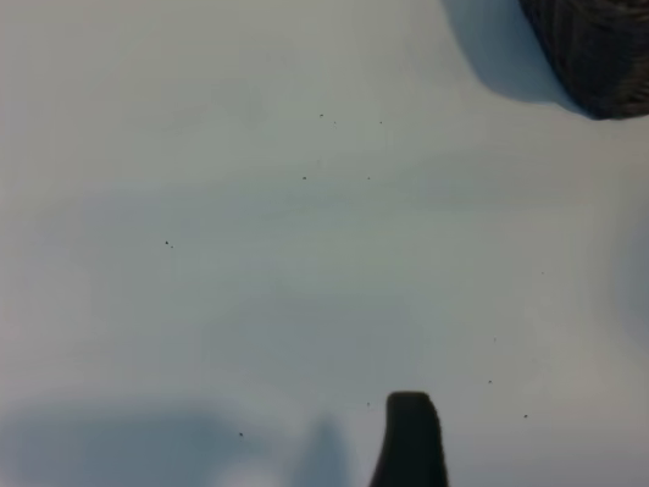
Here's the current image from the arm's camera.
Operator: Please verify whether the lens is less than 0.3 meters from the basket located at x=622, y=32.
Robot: yes
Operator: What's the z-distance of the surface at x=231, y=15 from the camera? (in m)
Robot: Close to 0.290 meters.
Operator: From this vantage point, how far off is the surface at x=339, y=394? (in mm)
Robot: 192 millimeters or so.
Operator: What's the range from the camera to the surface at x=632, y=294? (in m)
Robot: That's 0.210 meters.
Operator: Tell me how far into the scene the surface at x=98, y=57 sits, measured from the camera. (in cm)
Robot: Close to 27.5 centimeters.
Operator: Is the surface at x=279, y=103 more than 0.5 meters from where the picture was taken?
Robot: no
